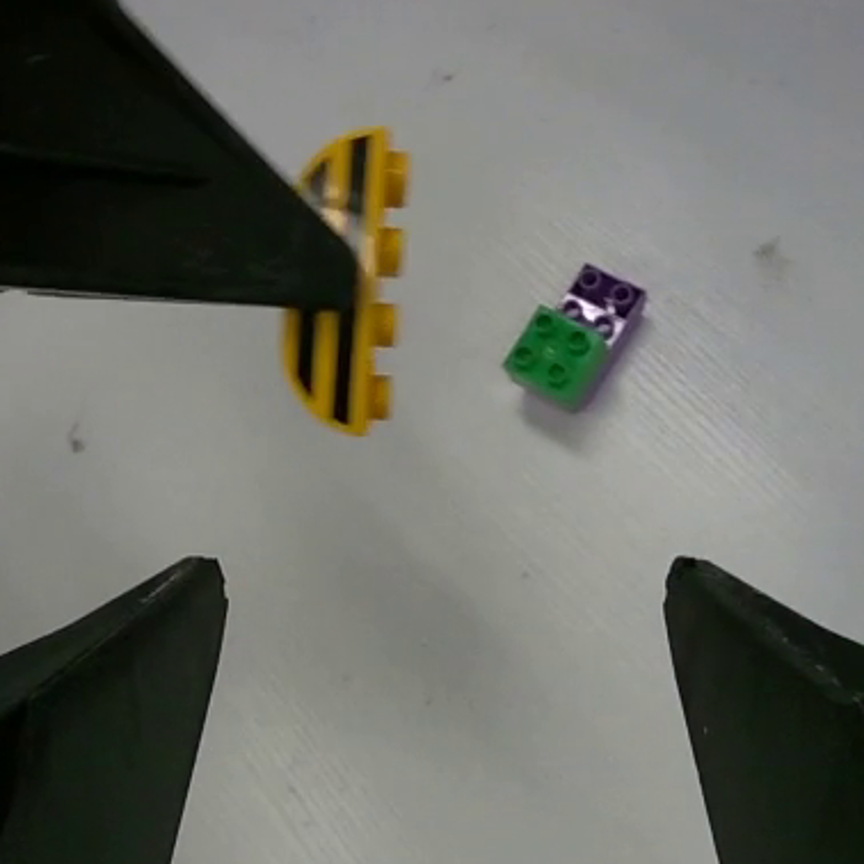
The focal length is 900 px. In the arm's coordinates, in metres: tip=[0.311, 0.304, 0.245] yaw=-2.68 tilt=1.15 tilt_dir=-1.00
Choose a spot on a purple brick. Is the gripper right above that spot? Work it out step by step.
Purple brick: pixel (609, 296)
Where the gripper would land: (598, 659)
Error right in the image: about 0.015 m
Error up in the image: about 0.152 m
Image right, in the arm's axes = (cos(yaw), sin(yaw)) = (cos(-2.68), sin(-2.68)) = (-0.895, -0.445)
Image up, in the arm's axes = (-sin(yaw), cos(yaw)) = (0.445, -0.895)
Move = error right * image right + error up * image up = 0.015 * (-0.895, -0.445) + 0.152 * (0.445, -0.895) = (0.054, -0.143) m
New position = tip + move = (0.311, 0.304) + (0.054, -0.143) = (0.365, 0.161) m
Distance to move = sqrt(0.054^2 + (-0.143)^2) = 0.153 m
Lined up (within 0.02 m)? 0.153 >= 0.02, so no
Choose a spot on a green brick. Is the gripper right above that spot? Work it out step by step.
Green brick: pixel (556, 353)
Where the gripper would land: (598, 659)
Error right in the image: about -0.006 m
Error up in the image: about 0.120 m
Image right, in the arm's axes = (cos(yaw), sin(yaw)) = (cos(-2.68), sin(-2.68)) = (-0.895, -0.445)
Image up, in the arm's axes = (-sin(yaw), cos(yaw)) = (0.445, -0.895)
Move = error right * image right + error up * image up = -0.006 * (-0.895, -0.445) + 0.120 * (0.445, -0.895) = (0.059, -0.105) m
New position = tip + move = (0.311, 0.304) + (0.059, -0.105) = (0.370, 0.199) m
Distance to move = sqrt(0.059^2 + (-0.105)^2) = 0.120 m
Lined up (within 0.02 m)? 0.120 >= 0.02, so no
